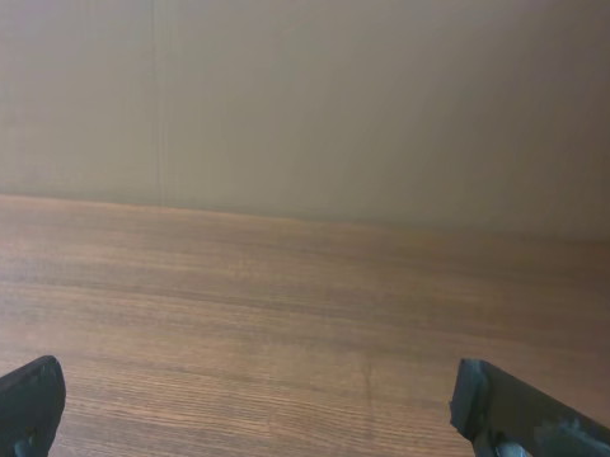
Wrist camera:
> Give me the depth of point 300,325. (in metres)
0.406 m
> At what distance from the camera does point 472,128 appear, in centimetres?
59.4 cm
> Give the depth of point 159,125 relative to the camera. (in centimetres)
58.9 cm
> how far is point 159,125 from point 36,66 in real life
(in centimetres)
19.2 cm
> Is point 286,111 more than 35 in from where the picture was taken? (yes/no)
No
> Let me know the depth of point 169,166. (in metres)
0.616 m
